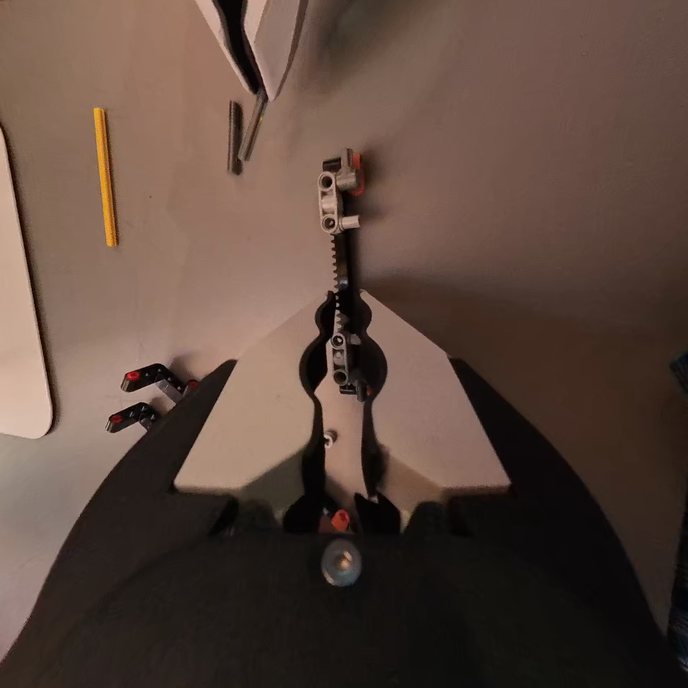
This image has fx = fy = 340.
The spot at pixel [12, 452] farther than the spot at pixel [164, 141] by? The gap is 10.1 cm.
Is the spot at pixel [96, 273] or is the spot at pixel [143, 58] the farther one from the camera? The spot at pixel [96, 273] lies farther out.
I want to know how far the spot at pixel [233, 29] is from the camera. Roughly 10.7 cm from the viewpoint.
